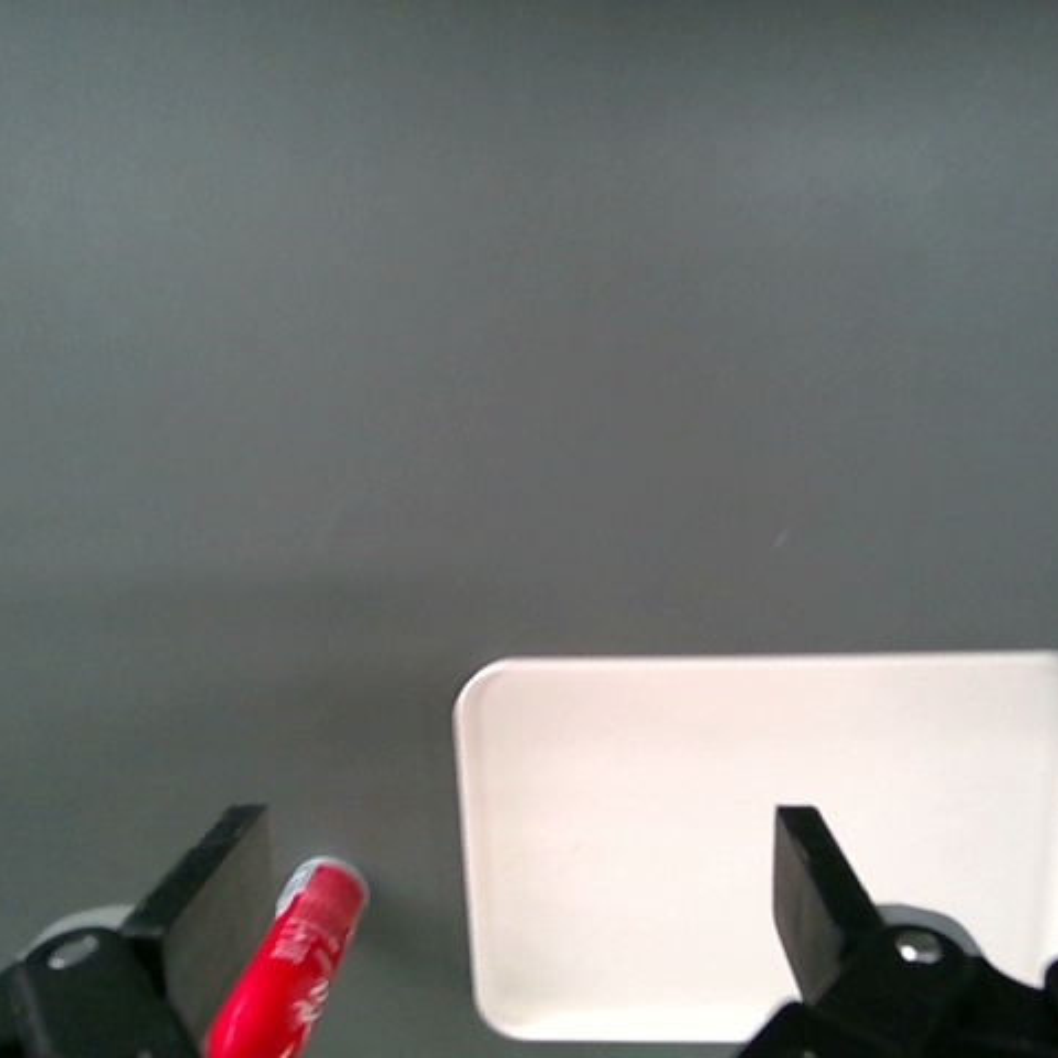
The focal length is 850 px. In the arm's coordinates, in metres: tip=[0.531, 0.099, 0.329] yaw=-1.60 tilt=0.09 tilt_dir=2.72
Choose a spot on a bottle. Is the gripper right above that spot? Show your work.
Bottle: at (289, 959)
Going straight down, the gripper lands at: (573, 498)
Error right in the picture ~ -0.159 m
Error up in the picture ~ -0.242 m
Picture right, in the arm's axes = (cos(yaw), sin(yaw)) = (cos(-1.60), sin(-1.60)) = (-0.029, -1.000)
Picture up, in the arm's axes = (-sin(yaw), cos(yaw)) = (1.000, -0.029)
Move = error right * picture right + error up * picture up = -0.159 * (-0.029, -1.000) + (-0.242) * (1.000, -0.029) = (-0.237, 0.166) m
New position = tip + move = (0.531, 0.099) + (-0.237, 0.166) = (0.294, 0.265) m
Distance to move = sqrt((-0.237)**2 + 0.166**2) = 0.289 m
Lined up (within 0.02 m)? 0.289 >= 0.02, so no
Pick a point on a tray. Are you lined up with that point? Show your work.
Tray: at (779, 770)
Going straight down, the gripper lands at: (573, 498)
Error right in the picture ~ 0.122 m
Error up in the picture ~ -0.172 m
Picture right, in the arm's axes = (cos(yaw), sin(yaw)) = (cos(-1.60), sin(-1.60)) = (-0.029, -1.000)
Picture up, in the arm's axes = (-sin(yaw), cos(yaw)) = (1.000, -0.029)
Move = error right * picture right + error up * picture up = 0.122 * (-0.029, -1.000) + (-0.172) * (1.000, -0.029) = (-0.176, -0.117) m
New position = tip + move = (0.531, 0.099) + (-0.176, -0.117) = (0.355, -0.018) m
Distance to move = sqrt((-0.176)**2 + (-0.117)**2) = 0.211 m
Lined up (within 0.02 m)? 0.211 >= 0.02, so no
